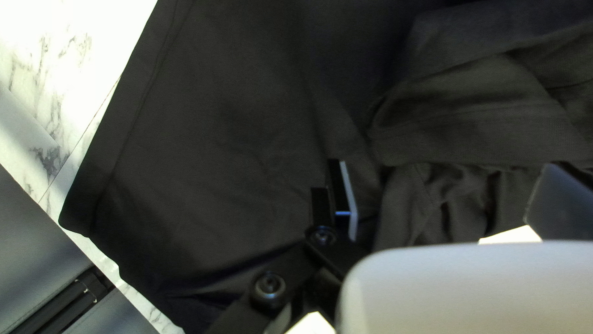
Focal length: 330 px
<question>closer one? the spot at <410, 15> / the spot at <202, 96>
1) the spot at <410, 15>
2) the spot at <202, 96></question>
<answer>1)</answer>
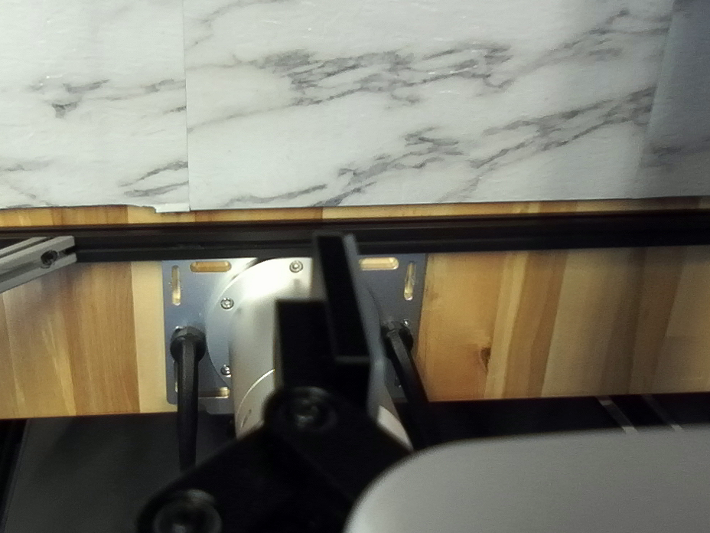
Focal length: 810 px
<question>closer one? the spot at <99, 403> / the spot at <148, 31>
1) the spot at <148, 31>
2) the spot at <99, 403></question>
<answer>1)</answer>
